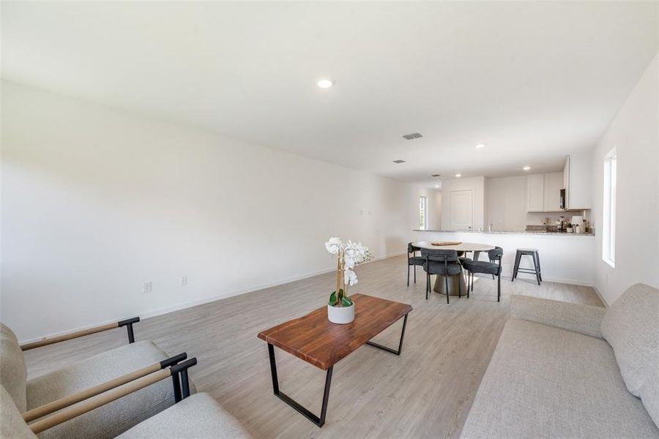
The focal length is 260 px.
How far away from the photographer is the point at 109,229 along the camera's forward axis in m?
3.04

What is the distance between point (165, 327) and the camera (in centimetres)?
301

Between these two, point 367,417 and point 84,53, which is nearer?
point 367,417

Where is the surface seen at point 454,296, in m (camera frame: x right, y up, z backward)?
(1.97, -1.22, -4.07)

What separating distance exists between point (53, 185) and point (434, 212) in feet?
38.0

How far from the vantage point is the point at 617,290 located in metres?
3.01

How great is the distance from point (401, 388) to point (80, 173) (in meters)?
3.87

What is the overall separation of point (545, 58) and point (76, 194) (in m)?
4.69

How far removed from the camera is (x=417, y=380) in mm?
2014

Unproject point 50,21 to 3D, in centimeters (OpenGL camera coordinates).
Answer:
(-189, 134, -174)

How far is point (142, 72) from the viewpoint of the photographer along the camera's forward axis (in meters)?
2.33

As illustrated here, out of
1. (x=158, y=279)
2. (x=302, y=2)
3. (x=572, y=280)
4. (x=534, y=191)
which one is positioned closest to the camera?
(x=302, y=2)

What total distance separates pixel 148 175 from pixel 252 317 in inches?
89.1

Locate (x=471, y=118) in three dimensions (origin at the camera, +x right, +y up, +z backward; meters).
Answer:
(1.82, 1.29, -3.31)

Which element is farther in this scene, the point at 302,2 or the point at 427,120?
the point at 427,120

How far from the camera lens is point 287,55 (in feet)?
6.82

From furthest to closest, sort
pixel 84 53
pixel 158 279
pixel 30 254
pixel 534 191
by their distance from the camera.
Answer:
pixel 534 191 → pixel 158 279 → pixel 30 254 → pixel 84 53

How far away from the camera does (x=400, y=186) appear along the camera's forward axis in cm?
871

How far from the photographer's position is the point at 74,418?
104 centimetres

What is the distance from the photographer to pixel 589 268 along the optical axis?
461cm

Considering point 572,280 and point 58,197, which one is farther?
point 572,280

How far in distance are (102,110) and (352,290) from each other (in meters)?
4.30

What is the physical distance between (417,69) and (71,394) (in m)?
3.15
